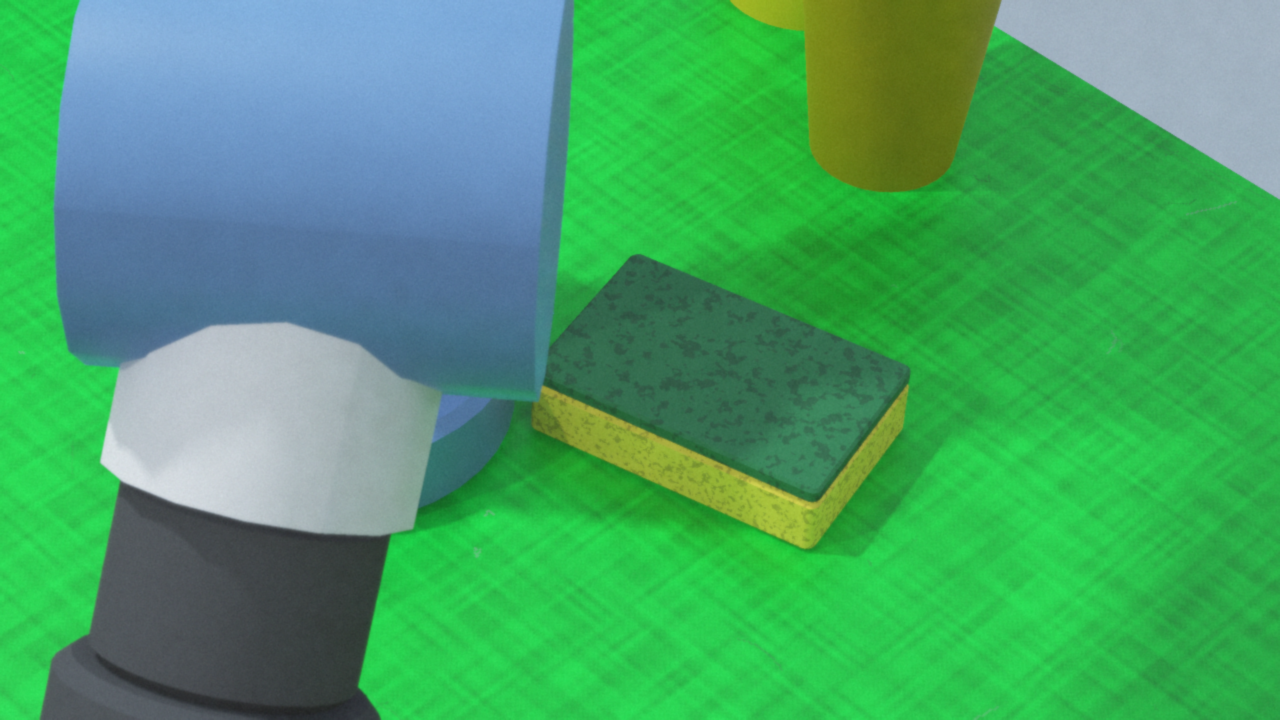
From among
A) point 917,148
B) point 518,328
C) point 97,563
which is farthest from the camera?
point 917,148

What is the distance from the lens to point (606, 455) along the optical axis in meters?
1.04

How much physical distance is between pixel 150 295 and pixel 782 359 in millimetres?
416

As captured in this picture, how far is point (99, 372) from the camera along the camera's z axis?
3.502 ft

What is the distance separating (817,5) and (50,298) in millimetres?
278

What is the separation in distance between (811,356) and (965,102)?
138 mm

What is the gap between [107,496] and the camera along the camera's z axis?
102.7 cm

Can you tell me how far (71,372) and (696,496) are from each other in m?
0.21

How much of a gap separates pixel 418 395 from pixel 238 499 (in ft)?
0.14

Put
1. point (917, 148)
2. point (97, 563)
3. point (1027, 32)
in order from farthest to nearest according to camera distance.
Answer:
point (1027, 32)
point (917, 148)
point (97, 563)

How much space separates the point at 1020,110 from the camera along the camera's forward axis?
3.896 ft

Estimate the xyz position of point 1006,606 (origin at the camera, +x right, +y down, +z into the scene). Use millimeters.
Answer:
(114, 77, 1010)

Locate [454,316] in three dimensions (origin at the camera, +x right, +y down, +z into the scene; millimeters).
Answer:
(-37, -9, 654)

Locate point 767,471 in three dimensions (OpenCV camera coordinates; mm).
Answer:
(40, 35, 1009)

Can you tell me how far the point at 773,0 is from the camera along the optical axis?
3.962 ft

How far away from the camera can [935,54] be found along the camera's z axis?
43.31 inches

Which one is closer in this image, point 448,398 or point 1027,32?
point 448,398

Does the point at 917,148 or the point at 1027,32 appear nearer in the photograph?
the point at 917,148

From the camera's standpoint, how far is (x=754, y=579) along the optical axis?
101.4cm

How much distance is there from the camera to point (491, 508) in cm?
103.1

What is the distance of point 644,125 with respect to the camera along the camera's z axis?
1172 millimetres

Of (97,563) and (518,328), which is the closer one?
(518,328)

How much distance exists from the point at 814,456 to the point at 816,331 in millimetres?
57
